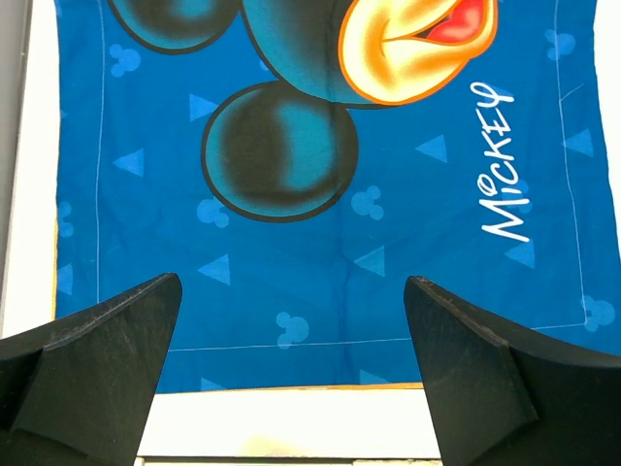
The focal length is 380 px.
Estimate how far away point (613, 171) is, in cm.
39.7
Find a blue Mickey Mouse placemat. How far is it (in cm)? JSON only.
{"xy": [301, 155], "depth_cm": 39.0}
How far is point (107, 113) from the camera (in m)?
0.392
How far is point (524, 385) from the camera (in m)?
0.068
